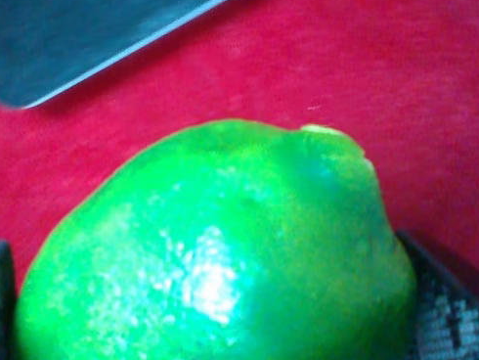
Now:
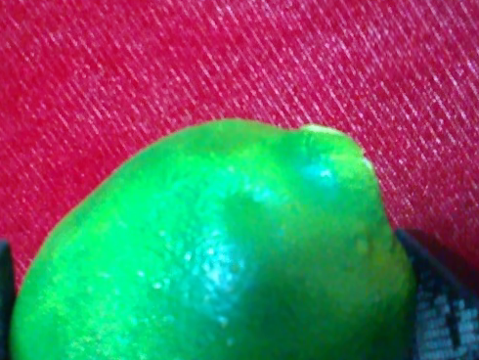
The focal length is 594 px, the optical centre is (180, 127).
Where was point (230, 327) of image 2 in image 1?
moved
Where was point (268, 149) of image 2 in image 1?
moved
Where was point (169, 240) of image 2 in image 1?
moved
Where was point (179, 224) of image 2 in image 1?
moved
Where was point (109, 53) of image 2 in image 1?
out of view
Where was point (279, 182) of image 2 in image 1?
moved
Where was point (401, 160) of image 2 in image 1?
out of view
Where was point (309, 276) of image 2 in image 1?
moved
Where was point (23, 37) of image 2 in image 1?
out of view
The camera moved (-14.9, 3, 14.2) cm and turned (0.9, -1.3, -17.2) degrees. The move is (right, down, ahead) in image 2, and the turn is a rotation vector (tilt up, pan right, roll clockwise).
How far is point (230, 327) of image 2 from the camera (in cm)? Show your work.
Match in image 1: it moved, so can't triangulate
Depth by eye: about 7.6 cm
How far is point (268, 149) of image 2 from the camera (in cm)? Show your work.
Match in image 1: it moved, so can't triangulate
Depth by eye: about 9.1 cm
